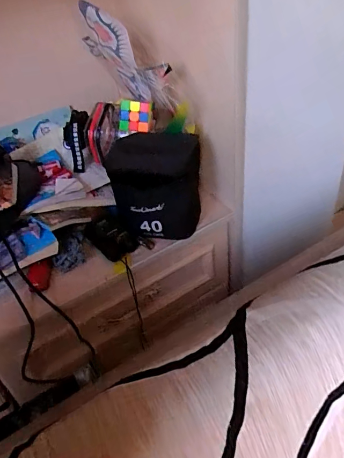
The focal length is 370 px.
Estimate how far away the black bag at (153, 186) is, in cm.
66.5
